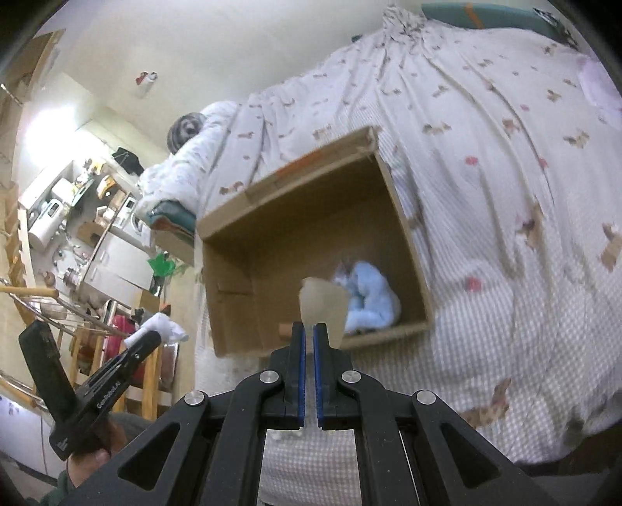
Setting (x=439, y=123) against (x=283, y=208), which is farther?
(x=439, y=123)

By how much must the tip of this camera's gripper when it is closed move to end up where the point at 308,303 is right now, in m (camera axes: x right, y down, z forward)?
(-0.002, -0.017, 0.009)

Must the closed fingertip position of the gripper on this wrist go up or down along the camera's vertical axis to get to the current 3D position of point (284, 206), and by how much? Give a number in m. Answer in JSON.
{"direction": "up", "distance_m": 0.120}

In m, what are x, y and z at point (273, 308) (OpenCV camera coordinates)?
(-0.059, 0.064, 0.391)

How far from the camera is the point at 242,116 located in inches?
35.13

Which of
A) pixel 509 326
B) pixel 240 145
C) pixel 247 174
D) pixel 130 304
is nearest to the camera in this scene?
pixel 509 326

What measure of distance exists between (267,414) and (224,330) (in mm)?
301

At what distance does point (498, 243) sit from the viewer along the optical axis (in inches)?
9.06

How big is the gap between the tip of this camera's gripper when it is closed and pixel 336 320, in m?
0.018

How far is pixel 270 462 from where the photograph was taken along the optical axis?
0.249m

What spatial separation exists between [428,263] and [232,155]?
76.1 cm

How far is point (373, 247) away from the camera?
0.319m

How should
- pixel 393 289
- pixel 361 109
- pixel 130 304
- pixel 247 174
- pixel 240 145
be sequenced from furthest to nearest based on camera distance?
pixel 130 304
pixel 240 145
pixel 247 174
pixel 361 109
pixel 393 289

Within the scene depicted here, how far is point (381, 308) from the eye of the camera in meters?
0.258

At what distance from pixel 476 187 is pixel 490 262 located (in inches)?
4.48

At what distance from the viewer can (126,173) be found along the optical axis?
2360 millimetres

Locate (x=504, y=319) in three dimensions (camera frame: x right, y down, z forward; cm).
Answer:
(20.6, 5.2, 18.6)

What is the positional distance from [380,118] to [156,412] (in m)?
1.889

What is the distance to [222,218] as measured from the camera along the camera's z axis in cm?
41.0

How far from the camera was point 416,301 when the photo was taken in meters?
0.270

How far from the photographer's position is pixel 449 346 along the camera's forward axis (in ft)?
0.697

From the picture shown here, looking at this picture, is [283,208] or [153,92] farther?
[153,92]

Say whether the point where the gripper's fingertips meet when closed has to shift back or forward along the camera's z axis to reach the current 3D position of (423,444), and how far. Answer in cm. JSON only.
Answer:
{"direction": "back", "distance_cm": 8.3}

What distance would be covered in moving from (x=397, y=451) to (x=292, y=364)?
5.3 centimetres

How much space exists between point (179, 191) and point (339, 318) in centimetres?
70.5

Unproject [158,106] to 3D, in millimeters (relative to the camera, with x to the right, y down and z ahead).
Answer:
(-1118, -1216, 1195)

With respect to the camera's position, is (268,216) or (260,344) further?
(260,344)
